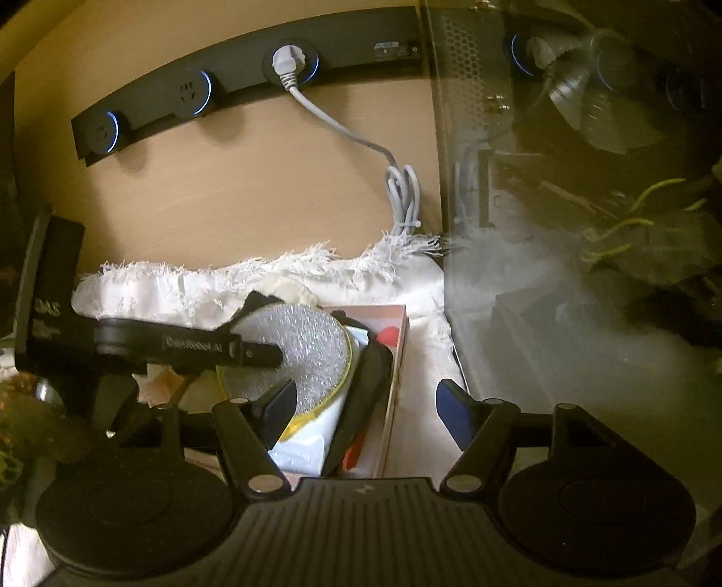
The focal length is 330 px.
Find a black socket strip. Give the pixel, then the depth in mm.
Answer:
[226,90], 312 mm

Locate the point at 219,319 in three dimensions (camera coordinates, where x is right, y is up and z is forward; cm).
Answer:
(-18.6, -1.8, 41.6)

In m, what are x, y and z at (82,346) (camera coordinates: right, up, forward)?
(-0.148, -0.021, 0.133)

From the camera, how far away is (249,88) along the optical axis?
32.1 cm

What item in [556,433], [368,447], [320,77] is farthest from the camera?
[320,77]

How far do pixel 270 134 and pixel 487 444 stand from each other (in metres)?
0.392

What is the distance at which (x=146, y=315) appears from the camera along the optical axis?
1.281 ft

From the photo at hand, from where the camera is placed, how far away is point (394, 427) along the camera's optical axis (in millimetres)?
282

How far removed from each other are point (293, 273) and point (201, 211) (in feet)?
0.501

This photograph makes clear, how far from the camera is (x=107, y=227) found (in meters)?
0.401

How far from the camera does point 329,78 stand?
312 millimetres

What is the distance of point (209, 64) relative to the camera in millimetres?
290

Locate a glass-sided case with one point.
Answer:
(564, 226)

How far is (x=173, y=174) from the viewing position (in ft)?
1.223

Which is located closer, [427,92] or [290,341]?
[290,341]

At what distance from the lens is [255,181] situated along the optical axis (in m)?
0.384

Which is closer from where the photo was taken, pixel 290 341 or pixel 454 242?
pixel 290 341

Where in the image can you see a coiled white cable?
(404, 194)

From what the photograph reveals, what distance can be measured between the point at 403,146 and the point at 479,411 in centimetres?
33.9

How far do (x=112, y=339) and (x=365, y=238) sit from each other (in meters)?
0.326

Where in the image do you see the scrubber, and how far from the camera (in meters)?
[312,348], 0.249 meters
